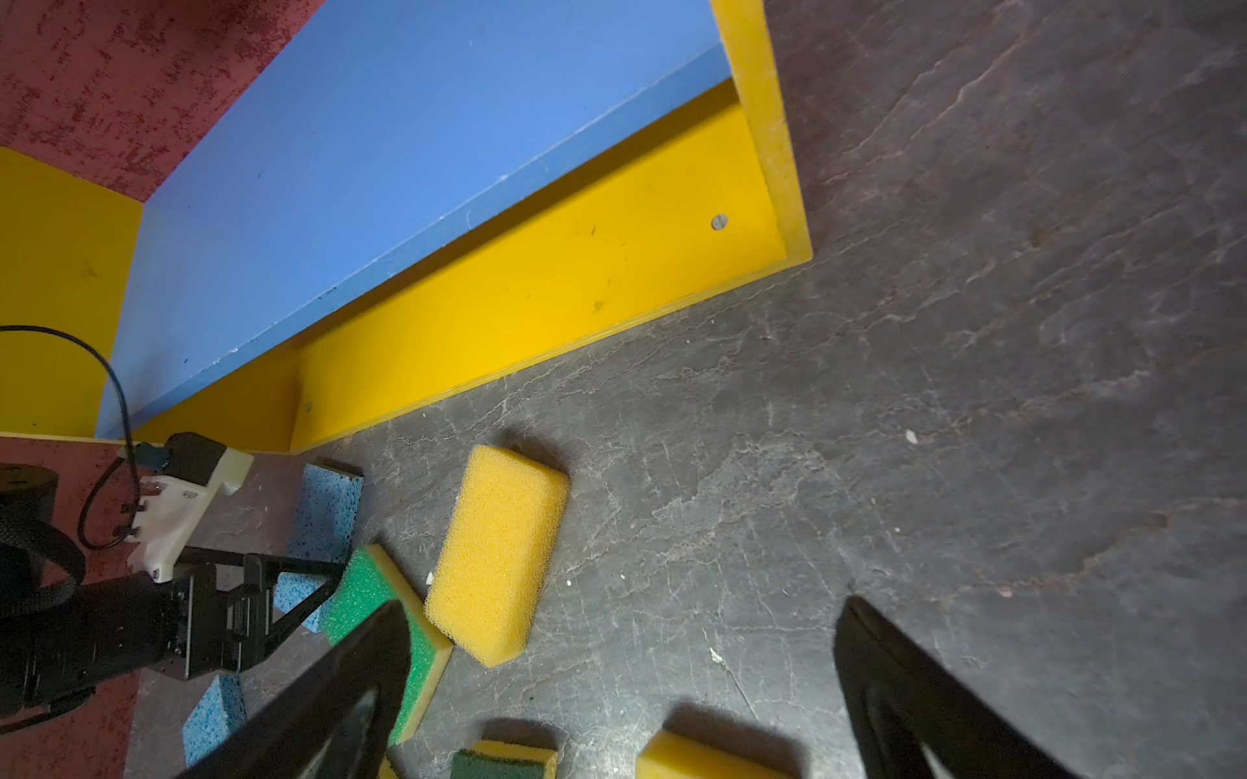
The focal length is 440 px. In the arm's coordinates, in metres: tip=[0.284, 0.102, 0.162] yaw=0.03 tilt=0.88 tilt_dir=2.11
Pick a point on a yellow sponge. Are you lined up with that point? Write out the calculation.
Yellow sponge: pixel (513, 496)
Going straight down, the gripper lands at: (770, 564)
Offset right in the picture ≈ -0.146 m
Offset up in the picture ≈ 0.032 m
Picture right, in the arm's axes = (cos(yaw), sin(yaw)) = (cos(0.03), sin(0.03)) = (1.000, 0.030)
Picture up, in the arm's axes = (-sin(yaw), cos(yaw)) = (-0.030, 1.000)
Move = offset right * picture right + offset up * picture up = -0.146 * (1.000, 0.030) + 0.032 * (-0.030, 1.000) = (-0.147, 0.028) m
Target = tip + move = (0.284, 0.102) + (-0.147, 0.028) = (0.137, 0.130) m
Distance to move = sqrt((-0.147)^2 + 0.028^2) = 0.150 m
Lined up (within 0.02 m)? 0.150 >= 0.02, so no
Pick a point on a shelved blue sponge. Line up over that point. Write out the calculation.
Shelved blue sponge: pixel (327, 509)
Going straight down, the gripper lands at: (770, 564)
Offset right in the picture ≈ -0.382 m
Offset up in the picture ≈ 0.024 m
Picture right, in the arm's axes = (cos(yaw), sin(yaw)) = (cos(0.03), sin(0.03)) = (1.000, 0.030)
Picture up, in the arm's axes = (-sin(yaw), cos(yaw)) = (-0.030, 1.000)
Move = offset right * picture right + offset up * picture up = -0.382 * (1.000, 0.030) + 0.024 * (-0.030, 1.000) = (-0.383, 0.013) m
Target = tip + move = (0.284, 0.102) + (-0.383, 0.013) = (-0.099, 0.115) m
Distance to move = sqrt((-0.383)^2 + 0.013^2) = 0.383 m
Lined up before the move (within 0.02 m)? 0.383 >= 0.02, so no
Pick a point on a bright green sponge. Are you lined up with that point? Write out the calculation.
Bright green sponge: pixel (374, 582)
Going straight down, the gripper lands at: (770, 564)
Offset right in the picture ≈ -0.283 m
Offset up in the picture ≈ -0.026 m
Picture right, in the arm's axes = (cos(yaw), sin(yaw)) = (cos(0.03), sin(0.03)) = (1.000, 0.030)
Picture up, in the arm's axes = (-sin(yaw), cos(yaw)) = (-0.030, 1.000)
Move = offset right * picture right + offset up * picture up = -0.283 * (1.000, 0.030) + (-0.026) * (-0.030, 1.000) = (-0.282, -0.034) m
Target = tip + move = (0.284, 0.102) + (-0.282, -0.034) = (0.002, 0.068) m
Distance to move = sqrt((-0.282)^2 + (-0.034)^2) = 0.284 m
Lined up (within 0.02 m)? 0.284 >= 0.02, so no
